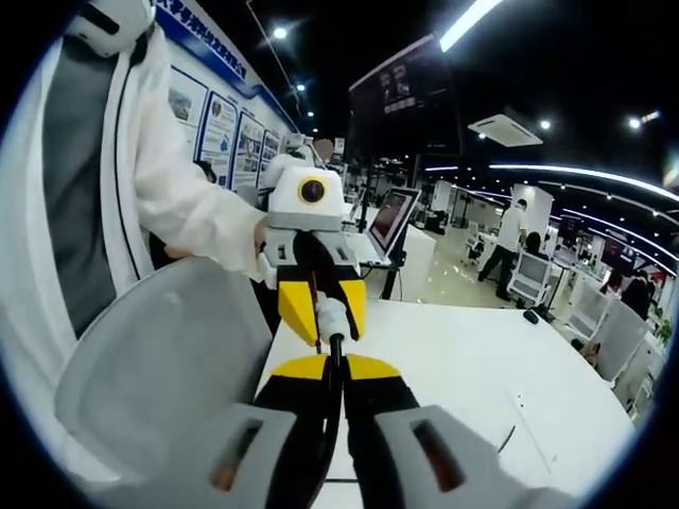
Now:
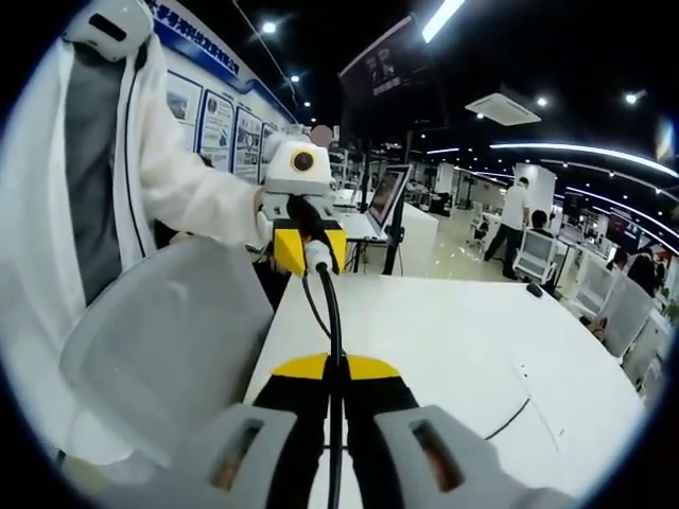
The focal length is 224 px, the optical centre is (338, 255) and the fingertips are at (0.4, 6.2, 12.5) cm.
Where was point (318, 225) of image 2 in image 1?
[332, 272]
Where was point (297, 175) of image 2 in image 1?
[305, 207]
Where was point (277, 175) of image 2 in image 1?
[282, 207]
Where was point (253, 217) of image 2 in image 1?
[253, 252]
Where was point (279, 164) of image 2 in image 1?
[285, 194]
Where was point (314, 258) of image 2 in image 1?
[328, 326]
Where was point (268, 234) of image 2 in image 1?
[272, 282]
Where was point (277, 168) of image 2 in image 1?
[282, 198]
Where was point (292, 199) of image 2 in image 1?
[299, 236]
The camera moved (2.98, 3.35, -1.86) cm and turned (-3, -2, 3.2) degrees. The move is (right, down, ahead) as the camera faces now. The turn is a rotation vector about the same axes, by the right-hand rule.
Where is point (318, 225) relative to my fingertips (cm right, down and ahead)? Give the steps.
Match in image 1: (332, 272)
Lens distortion: small
Corrected for the turn = (332, 272) rotated by (3, 2, -3.2) degrees = (340, 260)
Disparity in y = 260 - 225 = 35 px
Pixels from centre = 260 - 255 = 5 px
Depth = (focal length * move down - pixels from centre * move ahead) / disparity = (224 * 3.35 - 5 * (-1.86)) / 35 = (750.4 - (-9.3)) / 35 = 759.7 / 35 = 21.7 cm
Right of the camera = (x - centre x) * depth / focal length = (318 - 338) * 21.7 / 224 = -1.9 cm
Down from the camera = (y - centre y) * depth / focal length = (225 - 255) * 21.7 / 224 = -2.9 cm
Offset = (right, down, depth) - fingertips = (-1.9, -2.9, 21.7) - (0.4, 6.2, 12.5) = (-2.3, -9.1, 9.2) cm
Would closing now pinch that exact spot? no
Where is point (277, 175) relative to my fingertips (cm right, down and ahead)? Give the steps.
Match in image 1: (282, 207)
Lens distortion: too large to triangulate
Depth by eye ≈ 24.0 cm
Right of the camera ≈ -7.1 cm
Down from the camera ≈ -9.3 cm
Offset = (right, down, depth) - fingertips = (-7.1, -9.3, 24.0) - (0.4, 6.2, 12.5) = (-7.5, -15.5, 11.5) cm
Would closing now pinch that exact spot? no
